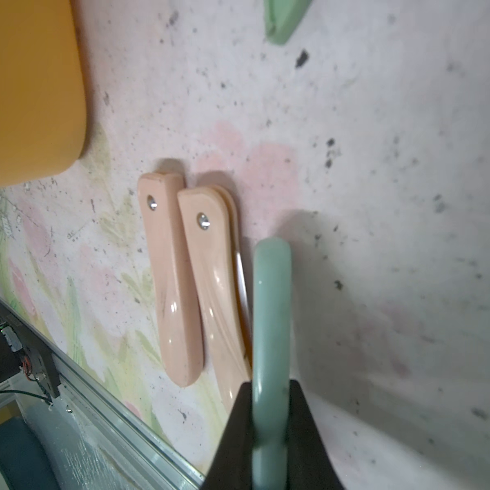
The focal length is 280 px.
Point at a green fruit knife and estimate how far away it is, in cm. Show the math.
Pixel: (271, 306)
Edges: (252, 363), (290, 364)
Size in the image = √((290 - 252)² + (364 - 363)²) = 38 px
Physical size ≈ 1.1 cm
Distance from the camera = focal length × physical size / size in the image = 280 × 1.1 / 38 = 8.1 cm
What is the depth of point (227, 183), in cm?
9.5
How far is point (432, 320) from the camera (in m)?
0.070
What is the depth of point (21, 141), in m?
0.108
